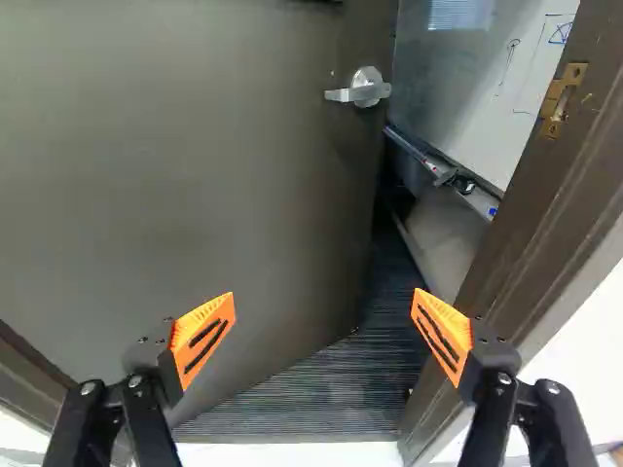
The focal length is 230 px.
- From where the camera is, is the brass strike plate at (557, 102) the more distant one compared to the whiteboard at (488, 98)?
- no
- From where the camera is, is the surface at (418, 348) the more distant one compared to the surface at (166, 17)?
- yes
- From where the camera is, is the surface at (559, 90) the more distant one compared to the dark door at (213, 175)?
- no
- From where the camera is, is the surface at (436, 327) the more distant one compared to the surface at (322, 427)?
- no
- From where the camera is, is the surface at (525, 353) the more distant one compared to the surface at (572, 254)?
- yes
